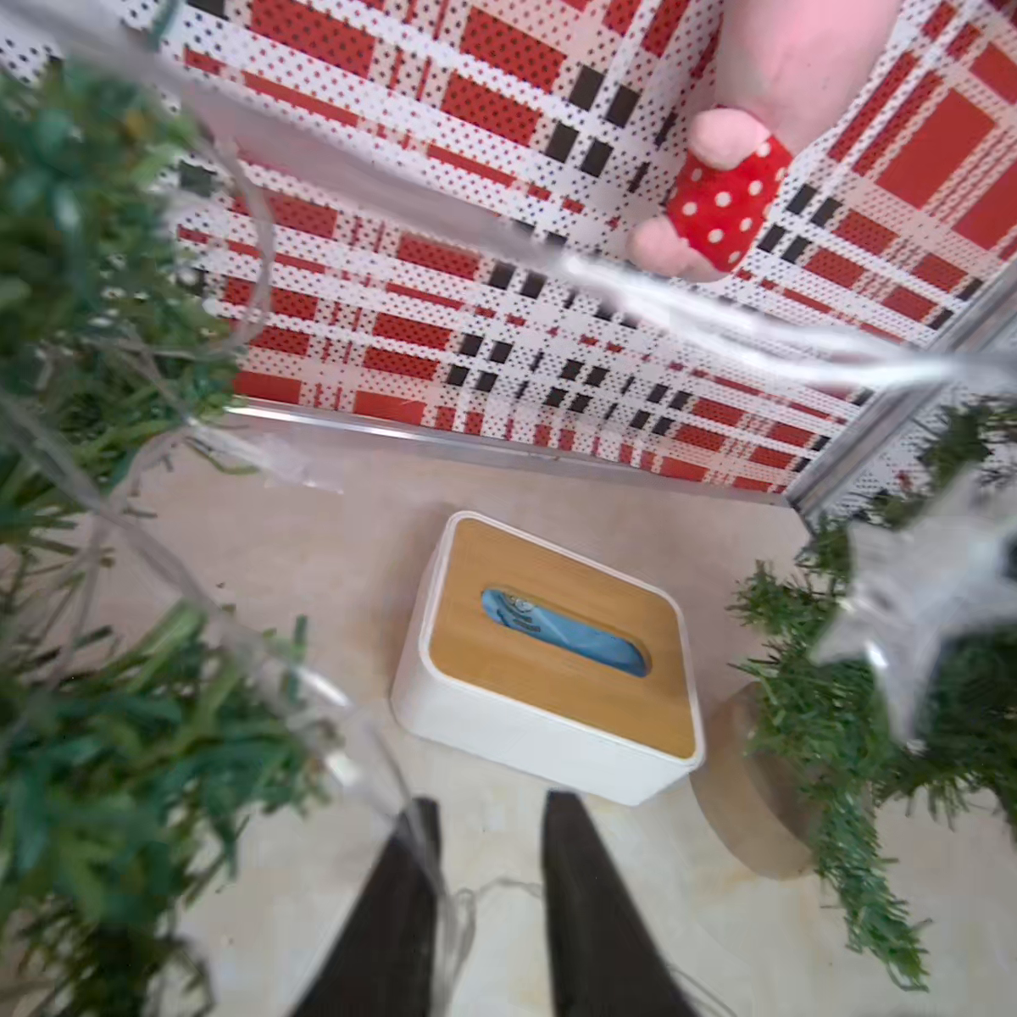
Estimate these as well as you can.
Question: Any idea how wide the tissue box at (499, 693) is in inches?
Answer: 7.3 inches.

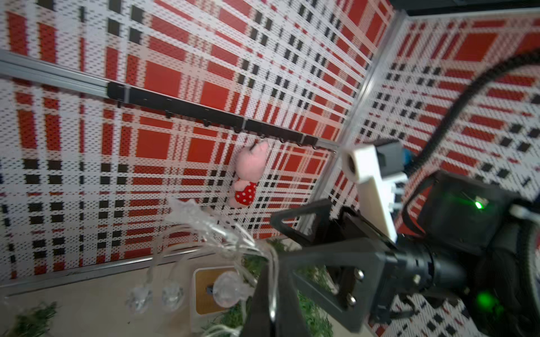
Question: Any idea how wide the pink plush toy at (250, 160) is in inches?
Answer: 3.0 inches.

